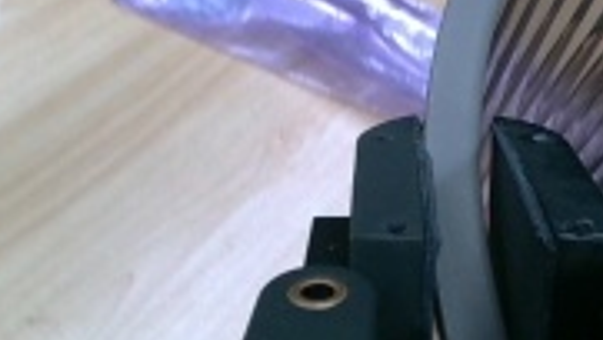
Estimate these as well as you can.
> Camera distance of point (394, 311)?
7.8 centimeters
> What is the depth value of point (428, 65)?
42.0 centimeters
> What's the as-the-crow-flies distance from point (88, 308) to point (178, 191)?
6.8 centimeters
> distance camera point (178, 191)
37.1 centimeters
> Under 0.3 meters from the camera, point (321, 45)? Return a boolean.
false
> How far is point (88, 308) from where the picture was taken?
34.1 centimeters
